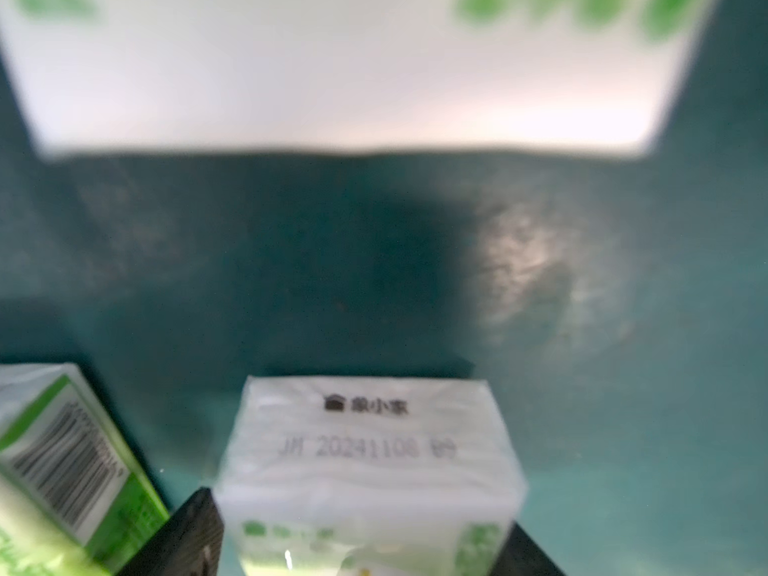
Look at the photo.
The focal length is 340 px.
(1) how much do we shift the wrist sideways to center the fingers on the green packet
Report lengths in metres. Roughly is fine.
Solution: Left by 0.07 meters
